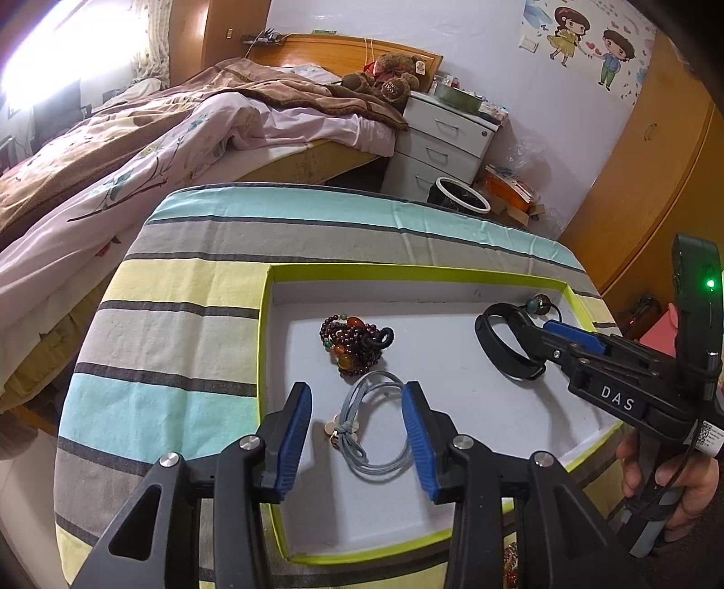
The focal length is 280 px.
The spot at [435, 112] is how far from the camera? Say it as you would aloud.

eight hundred eighty-six millimetres

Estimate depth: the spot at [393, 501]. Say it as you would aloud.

one hundred seventeen millimetres

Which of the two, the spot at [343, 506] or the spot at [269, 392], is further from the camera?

the spot at [269, 392]

